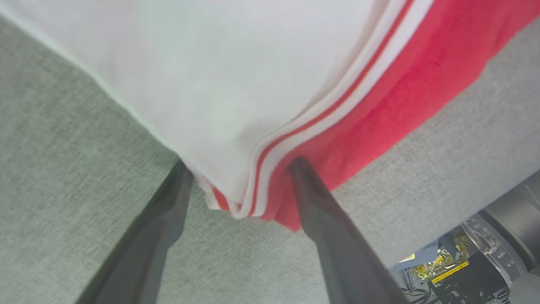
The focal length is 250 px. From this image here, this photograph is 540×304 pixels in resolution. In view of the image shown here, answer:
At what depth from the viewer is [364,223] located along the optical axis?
130 mm

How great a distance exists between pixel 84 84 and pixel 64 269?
0.095 m

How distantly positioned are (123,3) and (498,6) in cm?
11.8

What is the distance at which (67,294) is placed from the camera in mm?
120

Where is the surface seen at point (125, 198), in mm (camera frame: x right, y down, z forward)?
(-58, 19, 96)

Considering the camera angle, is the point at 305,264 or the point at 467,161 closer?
the point at 467,161

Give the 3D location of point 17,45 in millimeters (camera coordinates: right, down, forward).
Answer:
(-77, -32, 67)

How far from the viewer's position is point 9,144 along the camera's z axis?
8.0cm

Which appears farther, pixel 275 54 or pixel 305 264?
pixel 305 264

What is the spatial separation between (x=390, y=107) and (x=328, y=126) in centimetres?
2.6

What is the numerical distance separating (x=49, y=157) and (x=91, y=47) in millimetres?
46

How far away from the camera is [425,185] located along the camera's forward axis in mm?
122

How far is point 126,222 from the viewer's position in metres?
0.102

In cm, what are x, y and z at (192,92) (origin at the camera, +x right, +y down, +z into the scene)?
(-2.5, -2.0, 7.9)

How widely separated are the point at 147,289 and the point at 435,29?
11.8 centimetres

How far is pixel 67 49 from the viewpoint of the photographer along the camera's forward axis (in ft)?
0.221

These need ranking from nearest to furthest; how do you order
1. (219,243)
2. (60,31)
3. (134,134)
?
(60,31) → (134,134) → (219,243)

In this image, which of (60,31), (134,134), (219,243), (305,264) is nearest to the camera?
(60,31)

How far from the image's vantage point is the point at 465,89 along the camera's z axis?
0.316 ft

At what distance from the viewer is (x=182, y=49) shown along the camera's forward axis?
0.239ft

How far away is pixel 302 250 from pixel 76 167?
10.9 cm

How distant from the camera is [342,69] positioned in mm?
83
